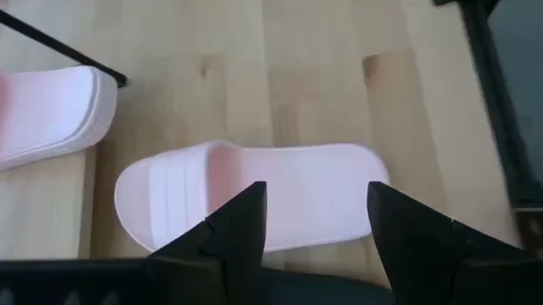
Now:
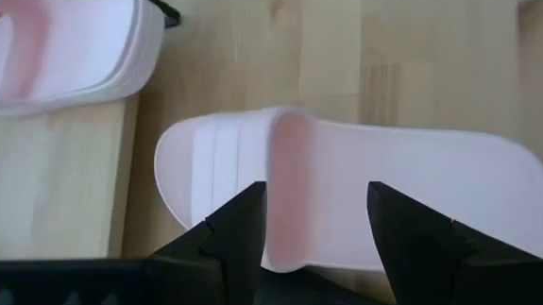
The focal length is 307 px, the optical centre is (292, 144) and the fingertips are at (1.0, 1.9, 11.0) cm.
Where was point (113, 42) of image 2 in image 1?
[77, 106]
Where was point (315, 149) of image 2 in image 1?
[242, 169]
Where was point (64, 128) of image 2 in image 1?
[27, 181]
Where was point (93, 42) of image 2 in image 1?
[57, 106]
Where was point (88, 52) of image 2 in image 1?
[52, 114]
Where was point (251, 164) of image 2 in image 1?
[196, 187]
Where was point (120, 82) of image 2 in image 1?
[84, 135]
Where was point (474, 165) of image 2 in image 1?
[342, 165]
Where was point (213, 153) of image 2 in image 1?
[166, 182]
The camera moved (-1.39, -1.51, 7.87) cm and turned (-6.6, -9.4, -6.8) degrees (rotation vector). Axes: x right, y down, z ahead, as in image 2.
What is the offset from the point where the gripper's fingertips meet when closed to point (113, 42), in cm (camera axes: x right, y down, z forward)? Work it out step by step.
Same point in image 1: (77, 106)
Lens distortion: small
Without the rotation = (77, 106) rotated by (6.6, 9.4, 6.8) degrees = (148, 54)
Disparity in x = 148 − 113 = 35 px
Pixels from centre = 148 − 292 = -144 px
Depth = (focal length × move right − pixels from centre × move ahead) / disparity = (307 × (-1.39) − (-144) × 7.87) / 35 = (-426.73 − (-1133.28)) / 35 = 706.55 / 35 = 20.2 cm
Right of the camera = (x − centre x) × depth / focal length = (113 − 292) × 20.2 / 307 = -11.8 cm
Down from the camera = (y − centre y) × depth / focal length = (42 − 144) × 20.2 / 307 = -6.7 cm
Offset = (right, down, depth) − fingertips = (-11.8, -6.7, 20.2) − (1.0, 1.9, 11.0) = (-12.8, -8.6, 9.2) cm
Between the fingers? no
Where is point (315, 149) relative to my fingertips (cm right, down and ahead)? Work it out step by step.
Same point in image 1: (242, 169)
Lens distortion: small
Without the rotation = (242, 169) rotated by (6.6, 9.4, 6.8) degrees = (292, 130)
Disparity in x = 292 − 315 = -23 px
Pixels from centre = 292 − 292 = 0 px
Depth = (focal length × move right − pixels from centre × move ahead) / disparity = (307 × (-1.39) − 0 × 7.87) / (-23) = (-426.73 − 0) / (-23) = -426.73 / (-23) = 18.6 cm
Right of the camera = (x − centre x) × depth / focal length = (315 − 292) × 18.6 / 307 = 1.4 cm
Down from the camera = (y − centre y) × depth / focal length = (149 − 144) × 18.6 / 307 = 0.3 cm
Offset = (right, down, depth) − fingertips = (1.4, 0.3, 18.6) − (1.0, 1.9, 11.0) = (0.4, -1.6, 7.6) cm
Between the fingers? no
